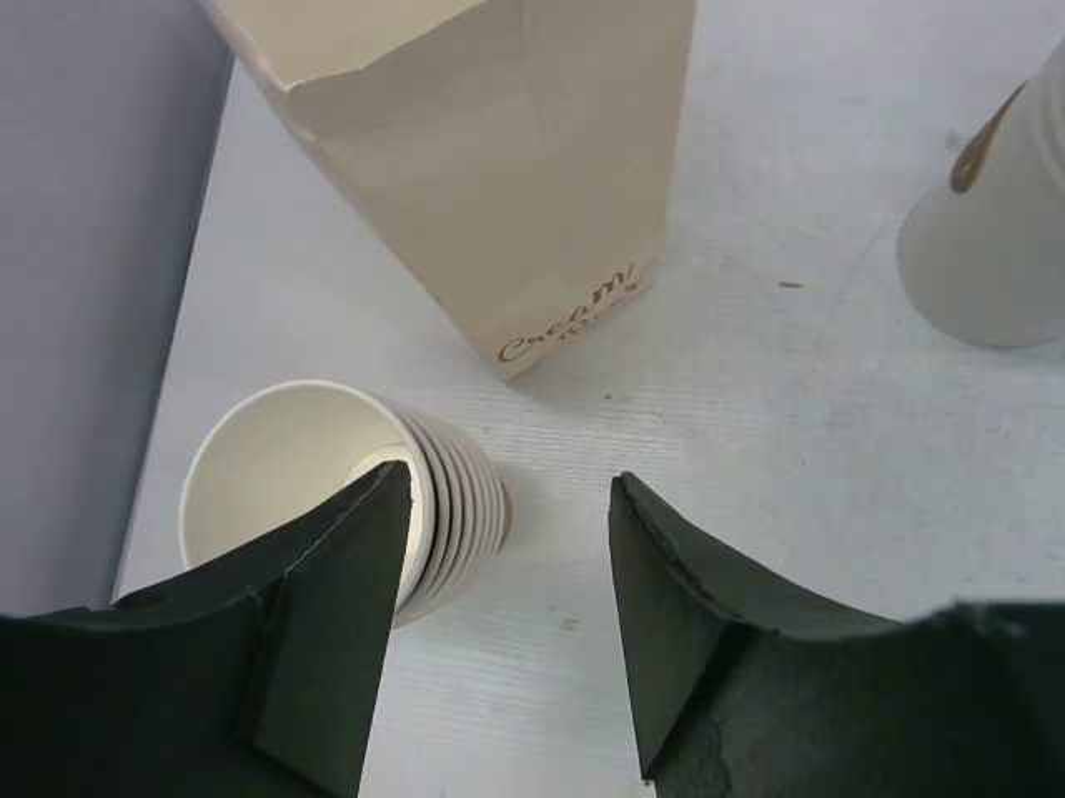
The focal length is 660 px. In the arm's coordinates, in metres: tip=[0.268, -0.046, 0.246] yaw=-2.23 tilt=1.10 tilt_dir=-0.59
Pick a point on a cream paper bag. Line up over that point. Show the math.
Cream paper bag: at (496, 133)
Where the gripper would land: (579, 521)
Error right in the picture ≈ -0.006 m
Error up in the picture ≈ 0.098 m
Picture right, in the arm's axes = (cos(yaw), sin(yaw)) = (cos(-2.23), sin(-2.23)) = (-0.612, -0.790)
Picture up, in the arm's axes = (-sin(yaw), cos(yaw)) = (0.790, -0.612)
Move = error right * picture right + error up * picture up = -0.006 * (-0.612, -0.790) + 0.098 * (0.790, -0.612) = (0.081, -0.055) m
Goal = tip + move = (0.268, -0.046) + (0.081, -0.055) = (0.349, -0.101) m
Length of the move = sqrt(0.081^2 + (-0.055)^2) = 0.098 m
Already lined up (within 0.02 m)? 0.098 >= 0.02, so no
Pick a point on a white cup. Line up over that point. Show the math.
White cup: at (302, 439)
Where the gripper would land: (579, 521)
Error right in the picture ≈ -0.091 m
Error up in the picture ≈ 0.023 m
Picture right, in the arm's axes = (cos(yaw), sin(yaw)) = (cos(-2.23), sin(-2.23)) = (-0.612, -0.790)
Picture up, in the arm's axes = (-sin(yaw), cos(yaw)) = (0.790, -0.612)
Move = error right * picture right + error up * picture up = -0.091 * (-0.612, -0.790) + 0.023 * (0.790, -0.612) = (0.074, 0.058) m
Goal = tip + move = (0.268, -0.046) + (0.074, 0.058) = (0.342, 0.012) m
Length of the move = sqrt(0.074^2 + 0.058^2) = 0.094 m
Already lined up (within 0.02 m)? 0.094 >= 0.02, so no
